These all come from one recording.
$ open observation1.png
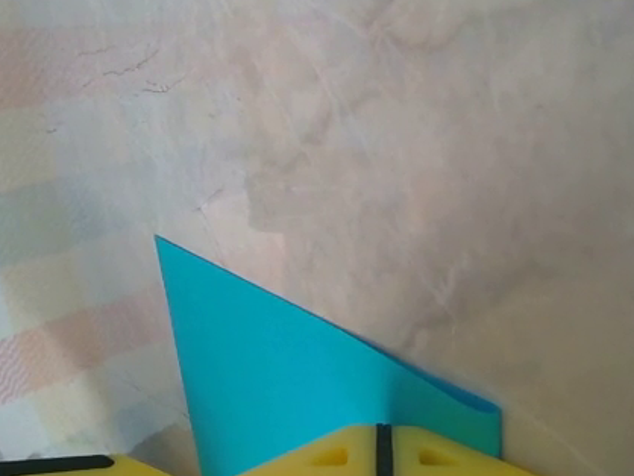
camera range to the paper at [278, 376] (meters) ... 0.12
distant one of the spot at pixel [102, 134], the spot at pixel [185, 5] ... spot at pixel [102, 134]
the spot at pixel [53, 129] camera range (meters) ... 0.18
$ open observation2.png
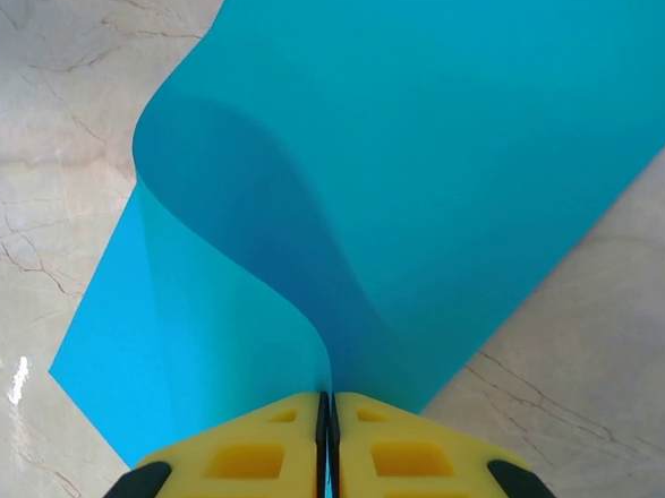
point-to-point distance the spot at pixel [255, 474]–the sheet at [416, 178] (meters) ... 0.06
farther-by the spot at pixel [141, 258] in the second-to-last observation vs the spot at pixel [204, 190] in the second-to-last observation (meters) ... 0.04
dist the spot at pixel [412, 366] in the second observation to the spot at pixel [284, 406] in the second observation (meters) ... 0.03
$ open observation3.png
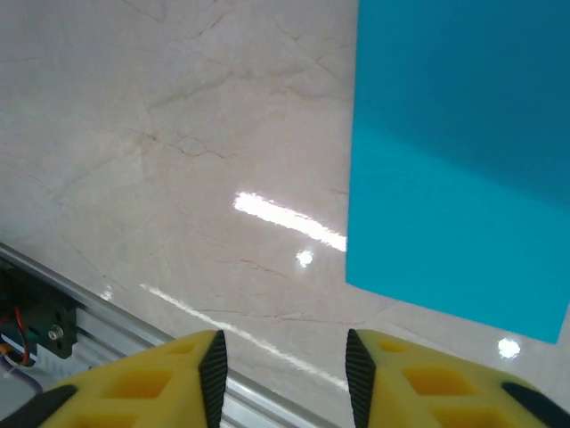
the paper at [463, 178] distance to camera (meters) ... 0.16
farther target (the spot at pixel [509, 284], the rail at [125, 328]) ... rail at [125, 328]
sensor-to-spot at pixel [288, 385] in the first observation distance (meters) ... 0.11
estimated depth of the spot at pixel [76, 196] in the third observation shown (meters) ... 0.27
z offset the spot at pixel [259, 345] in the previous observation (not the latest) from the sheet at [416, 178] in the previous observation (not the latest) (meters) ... 0.02
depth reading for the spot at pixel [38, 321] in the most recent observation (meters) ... 0.33
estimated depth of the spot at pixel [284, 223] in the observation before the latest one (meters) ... 0.10
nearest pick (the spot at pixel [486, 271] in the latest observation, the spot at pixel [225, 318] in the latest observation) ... spot at pixel [486, 271] in the latest observation
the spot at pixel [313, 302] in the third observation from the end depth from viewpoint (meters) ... 0.10
